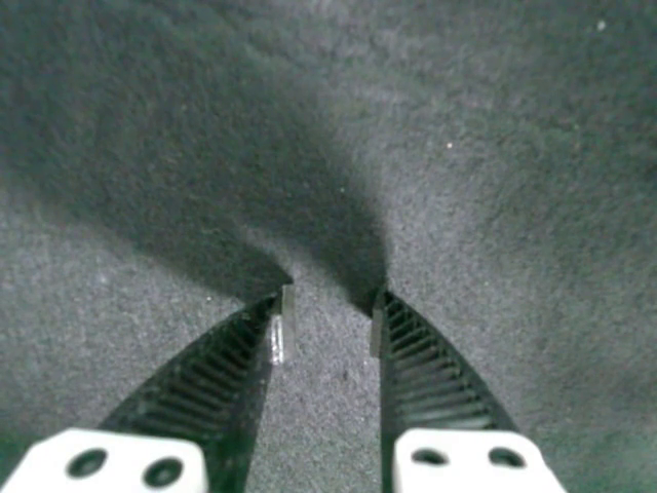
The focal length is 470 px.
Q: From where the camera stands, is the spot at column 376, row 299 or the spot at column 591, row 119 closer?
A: the spot at column 591, row 119
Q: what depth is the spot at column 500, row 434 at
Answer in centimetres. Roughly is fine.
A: approximately 7 cm
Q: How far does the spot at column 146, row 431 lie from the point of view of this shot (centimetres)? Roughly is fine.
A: approximately 8 cm
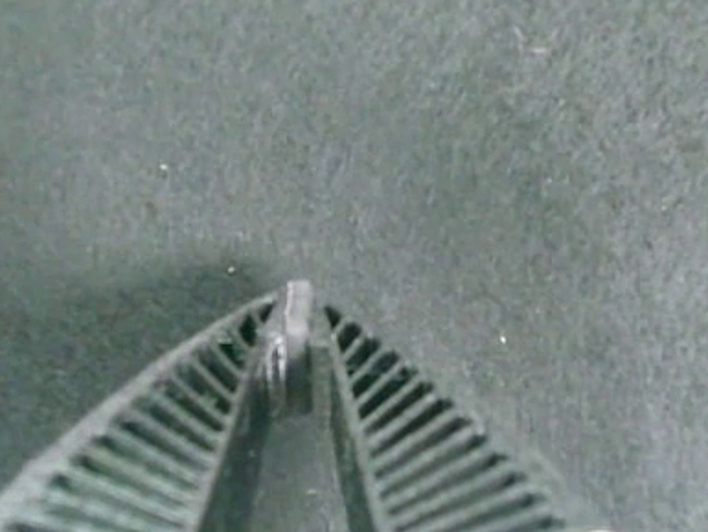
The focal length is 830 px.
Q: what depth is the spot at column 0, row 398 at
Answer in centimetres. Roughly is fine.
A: approximately 14 cm
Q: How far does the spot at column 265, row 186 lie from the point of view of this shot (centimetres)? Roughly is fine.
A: approximately 14 cm
